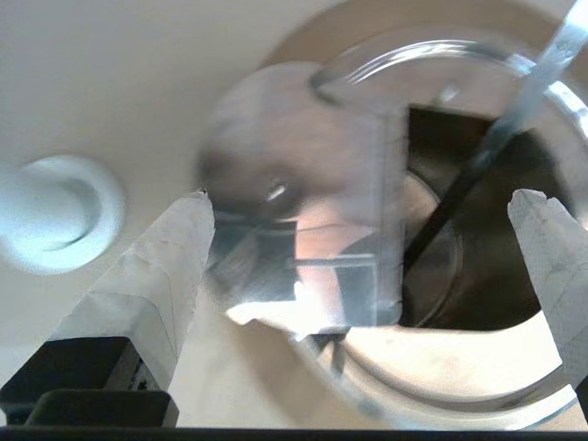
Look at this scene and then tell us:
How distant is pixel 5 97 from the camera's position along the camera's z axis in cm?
24.2

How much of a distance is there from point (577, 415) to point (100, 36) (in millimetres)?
357

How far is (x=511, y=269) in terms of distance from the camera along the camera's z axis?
23.7cm

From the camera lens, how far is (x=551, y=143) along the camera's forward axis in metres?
0.245

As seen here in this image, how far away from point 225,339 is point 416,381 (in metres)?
0.108

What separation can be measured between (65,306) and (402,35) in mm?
246

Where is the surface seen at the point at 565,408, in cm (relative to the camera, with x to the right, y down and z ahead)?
(16.0, 11.1, 21.8)

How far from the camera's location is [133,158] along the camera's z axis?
0.227 m

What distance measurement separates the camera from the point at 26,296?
0.699ft

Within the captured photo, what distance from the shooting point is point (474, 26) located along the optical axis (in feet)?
0.808

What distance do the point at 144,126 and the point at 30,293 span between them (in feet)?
0.343

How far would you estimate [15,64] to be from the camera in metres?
0.243

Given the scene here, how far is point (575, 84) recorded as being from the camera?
24.5cm

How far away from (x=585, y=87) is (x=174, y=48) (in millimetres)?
262

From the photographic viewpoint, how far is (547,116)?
9.67 inches

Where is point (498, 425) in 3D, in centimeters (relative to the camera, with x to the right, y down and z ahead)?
(11.5, 11.5, 21.1)

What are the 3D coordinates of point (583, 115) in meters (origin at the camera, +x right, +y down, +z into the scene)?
(0.190, -0.069, 0.244)

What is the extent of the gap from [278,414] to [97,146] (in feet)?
0.580
